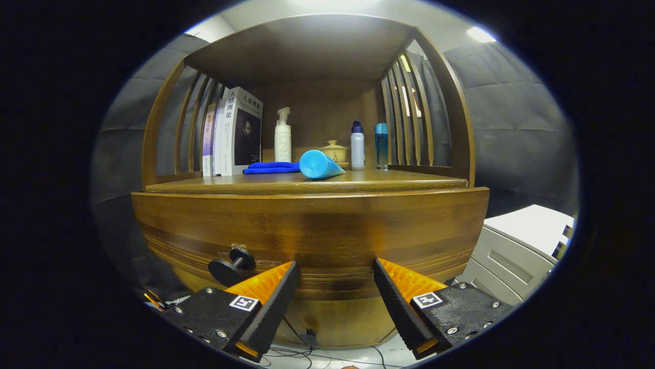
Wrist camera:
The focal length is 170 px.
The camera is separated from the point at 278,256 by 13.6 centimetres.
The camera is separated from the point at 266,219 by 12.8 centimetres.
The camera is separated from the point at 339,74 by 42.9 centimetres.
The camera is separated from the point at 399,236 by 13.4 centimetres.
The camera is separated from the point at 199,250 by 13.7 centimetres.
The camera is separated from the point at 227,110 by 32.0 centimetres.
